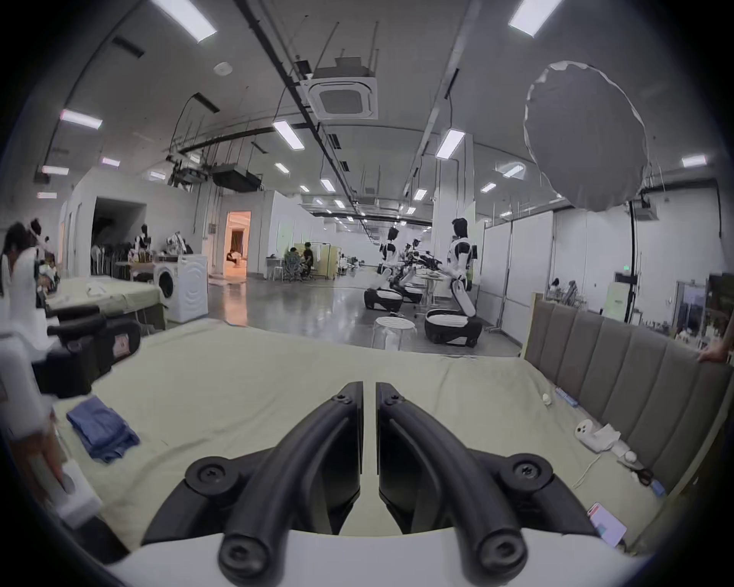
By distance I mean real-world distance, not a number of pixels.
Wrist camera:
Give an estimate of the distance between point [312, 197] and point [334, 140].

251.0 cm

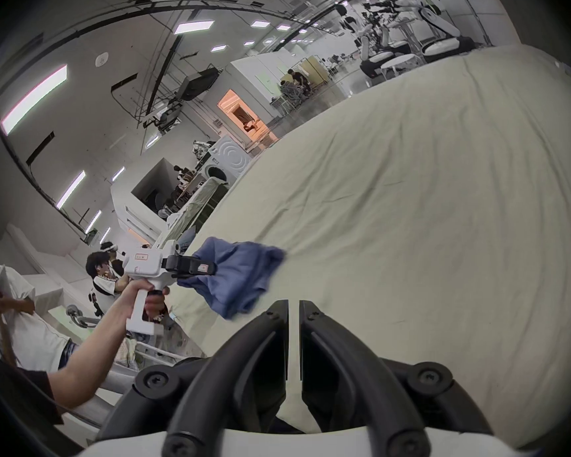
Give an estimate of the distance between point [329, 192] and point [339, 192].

2.4 cm

